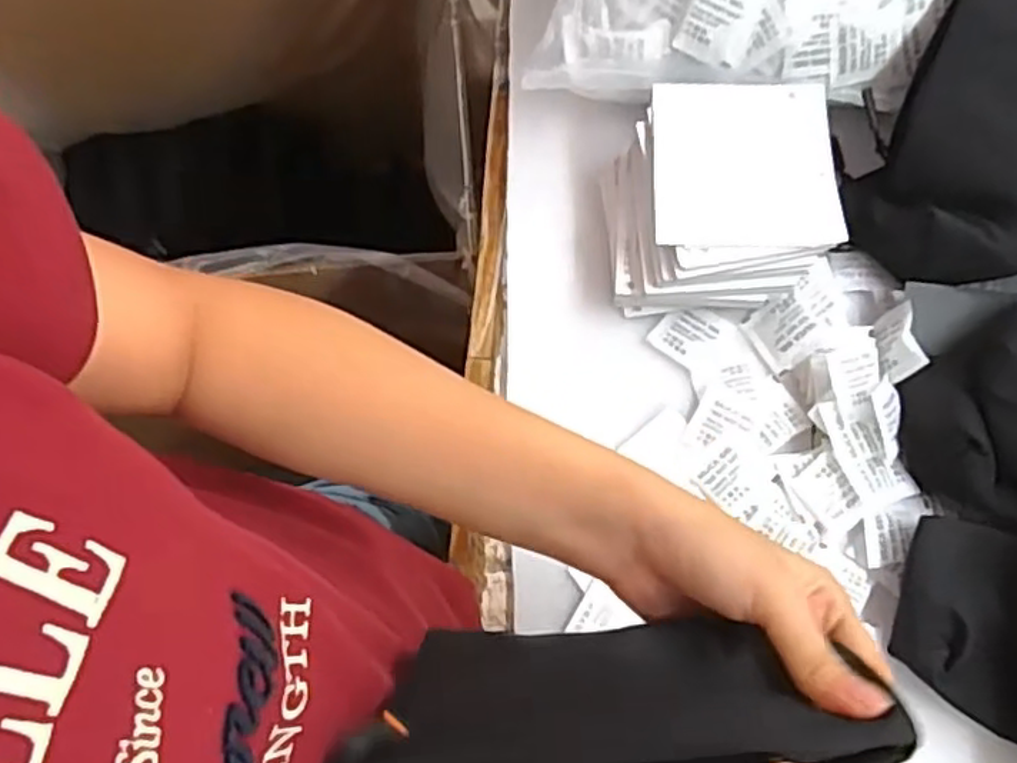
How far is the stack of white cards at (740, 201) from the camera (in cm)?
49.9
